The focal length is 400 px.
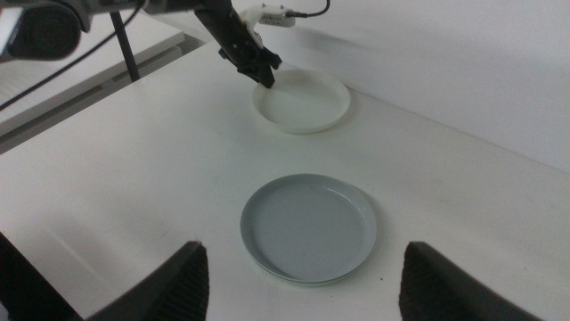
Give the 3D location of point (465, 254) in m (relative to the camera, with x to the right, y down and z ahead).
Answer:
(0.239, 0.118, 0.519)

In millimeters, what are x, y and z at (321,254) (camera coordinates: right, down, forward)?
(55, 120, 526)

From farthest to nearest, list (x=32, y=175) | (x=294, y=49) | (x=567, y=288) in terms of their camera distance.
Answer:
(x=294, y=49) > (x=32, y=175) > (x=567, y=288)

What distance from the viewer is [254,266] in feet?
1.71

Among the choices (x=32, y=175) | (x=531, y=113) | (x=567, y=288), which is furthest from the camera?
(x=32, y=175)

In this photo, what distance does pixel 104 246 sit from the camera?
1.826 ft

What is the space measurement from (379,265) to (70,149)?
0.55 m

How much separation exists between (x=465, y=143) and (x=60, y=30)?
599 millimetres

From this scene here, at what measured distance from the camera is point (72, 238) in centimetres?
57.0

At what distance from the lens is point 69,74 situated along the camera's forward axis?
877mm

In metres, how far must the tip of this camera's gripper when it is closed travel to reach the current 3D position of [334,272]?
0.41

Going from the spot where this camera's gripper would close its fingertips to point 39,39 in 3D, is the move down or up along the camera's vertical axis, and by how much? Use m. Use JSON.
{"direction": "up", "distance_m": 0.154}

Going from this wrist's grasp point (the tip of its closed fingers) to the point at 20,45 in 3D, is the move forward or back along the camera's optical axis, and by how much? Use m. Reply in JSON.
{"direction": "forward", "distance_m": 0.272}

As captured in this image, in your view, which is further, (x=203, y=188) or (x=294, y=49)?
(x=294, y=49)

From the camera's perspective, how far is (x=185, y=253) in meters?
0.10

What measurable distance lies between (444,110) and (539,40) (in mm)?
184

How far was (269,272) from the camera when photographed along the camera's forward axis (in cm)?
49.9

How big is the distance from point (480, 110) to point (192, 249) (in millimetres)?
673

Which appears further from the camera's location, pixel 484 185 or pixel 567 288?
pixel 484 185

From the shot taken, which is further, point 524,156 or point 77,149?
point 77,149

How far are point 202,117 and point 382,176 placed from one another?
34.8 cm

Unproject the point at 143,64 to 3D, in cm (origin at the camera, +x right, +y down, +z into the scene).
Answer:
(-32.9, -23.8, 98.4)

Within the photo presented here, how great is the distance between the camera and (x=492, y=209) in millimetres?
569

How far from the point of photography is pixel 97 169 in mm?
670

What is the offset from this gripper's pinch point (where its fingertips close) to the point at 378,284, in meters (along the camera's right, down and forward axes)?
(0.115, 0.118, 0.375)

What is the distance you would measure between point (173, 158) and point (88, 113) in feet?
0.77

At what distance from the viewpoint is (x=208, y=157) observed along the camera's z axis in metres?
0.68
